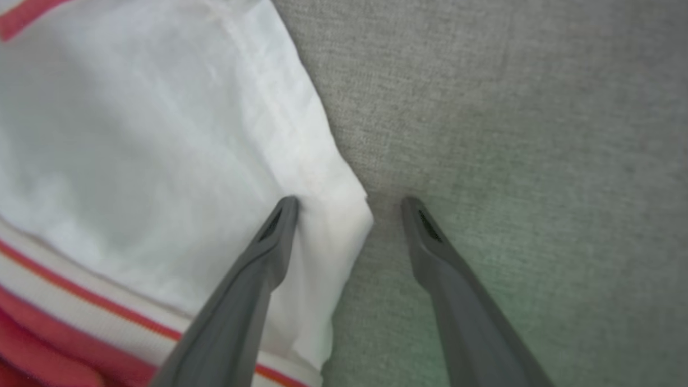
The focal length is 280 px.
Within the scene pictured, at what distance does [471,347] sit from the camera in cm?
5.9

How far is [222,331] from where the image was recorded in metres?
0.06

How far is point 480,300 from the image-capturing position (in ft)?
0.22

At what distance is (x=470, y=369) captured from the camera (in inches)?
2.21

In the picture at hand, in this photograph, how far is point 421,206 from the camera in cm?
9.6

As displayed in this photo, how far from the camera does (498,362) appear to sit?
0.06 meters

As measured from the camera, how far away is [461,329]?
0.06 m

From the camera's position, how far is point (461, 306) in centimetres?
6.6

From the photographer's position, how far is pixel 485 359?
0.06m
